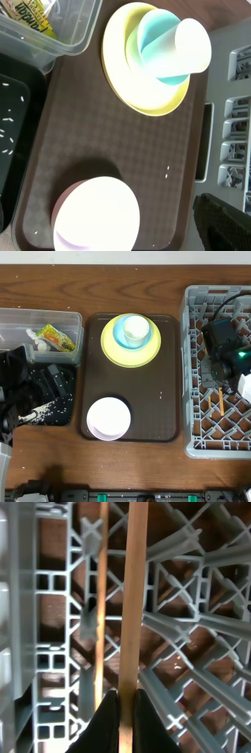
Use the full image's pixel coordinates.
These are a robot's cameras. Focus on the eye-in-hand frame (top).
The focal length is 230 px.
hmm, the black tray at (14, 90)... left of my hand or right? Reply in plain English.
Answer:
For the black tray at (14, 90), it's left.
With 470 mm more along my pointing direction, would I still be short of the black tray at (14, 90)?
Answer:
no
